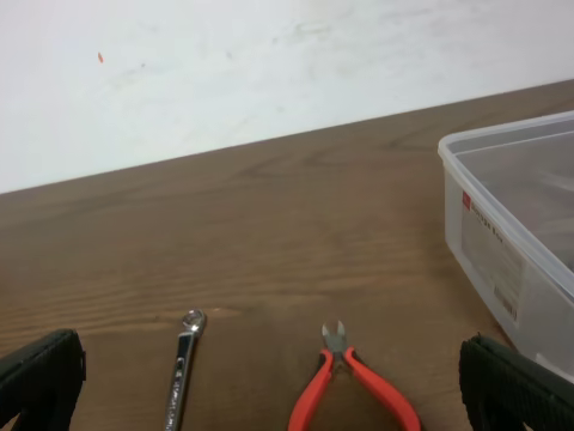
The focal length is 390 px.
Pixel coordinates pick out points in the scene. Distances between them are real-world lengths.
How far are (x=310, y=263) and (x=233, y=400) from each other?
14.1 cm

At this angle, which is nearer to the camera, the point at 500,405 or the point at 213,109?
the point at 500,405

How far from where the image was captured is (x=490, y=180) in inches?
12.98

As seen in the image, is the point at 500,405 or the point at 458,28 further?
the point at 458,28

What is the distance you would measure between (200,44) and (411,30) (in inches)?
11.56

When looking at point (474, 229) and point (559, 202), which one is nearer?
point (474, 229)

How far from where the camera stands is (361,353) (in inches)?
10.89

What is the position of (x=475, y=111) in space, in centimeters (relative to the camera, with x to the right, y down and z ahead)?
(27.2, -15.0, 56.9)

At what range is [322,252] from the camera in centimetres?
37.4

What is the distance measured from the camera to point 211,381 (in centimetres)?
27.6

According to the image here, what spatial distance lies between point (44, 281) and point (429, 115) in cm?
55.2

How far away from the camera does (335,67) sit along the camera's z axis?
56.1 cm

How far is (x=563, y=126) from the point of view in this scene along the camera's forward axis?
0.310 m

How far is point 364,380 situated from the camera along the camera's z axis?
0.249 metres

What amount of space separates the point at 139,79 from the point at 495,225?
1.633 ft

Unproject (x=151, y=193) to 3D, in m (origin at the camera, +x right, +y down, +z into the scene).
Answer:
(-0.188, -0.031, 0.530)

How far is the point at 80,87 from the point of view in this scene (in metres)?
0.539

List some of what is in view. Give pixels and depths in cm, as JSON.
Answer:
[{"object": "white wall", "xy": [187, 72], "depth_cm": 54.4}]
